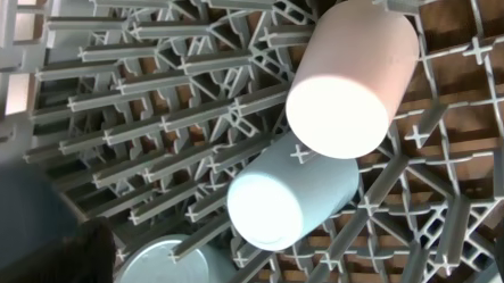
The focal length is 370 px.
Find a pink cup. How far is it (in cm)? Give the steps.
Pixel: (361, 55)
Opposite edges: (303, 59), (400, 100)
Size in the image = √((400 − 303)² + (100 − 59)²) = 105 px
Physical size ≈ 5.9 cm
Depth = focal length × physical size / size in the image = 370 × 5.9 / 105 = 20.8 cm
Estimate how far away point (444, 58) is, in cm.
26.7
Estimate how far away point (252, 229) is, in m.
0.244
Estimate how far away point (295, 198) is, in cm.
22.9
